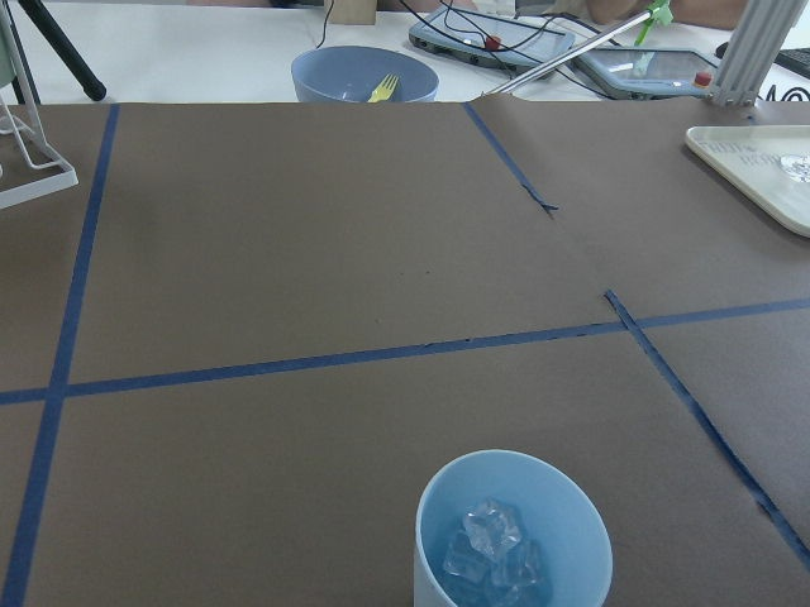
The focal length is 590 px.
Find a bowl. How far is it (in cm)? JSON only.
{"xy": [330, 75], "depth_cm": 82.5}
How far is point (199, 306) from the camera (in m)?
0.419
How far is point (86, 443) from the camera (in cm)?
32.9
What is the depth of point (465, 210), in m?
0.550
